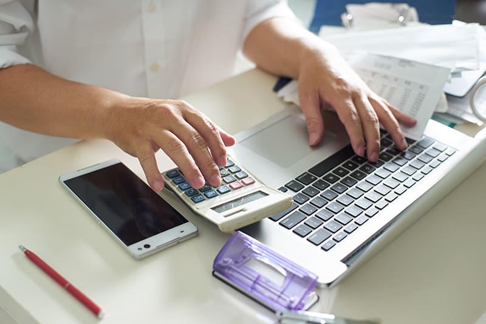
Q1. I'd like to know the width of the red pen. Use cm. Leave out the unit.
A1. 0.7

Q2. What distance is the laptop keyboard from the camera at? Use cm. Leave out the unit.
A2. 88.4

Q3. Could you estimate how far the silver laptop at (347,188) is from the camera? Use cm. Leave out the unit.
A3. 88.6

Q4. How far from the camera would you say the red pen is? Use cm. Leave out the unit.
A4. 75.2

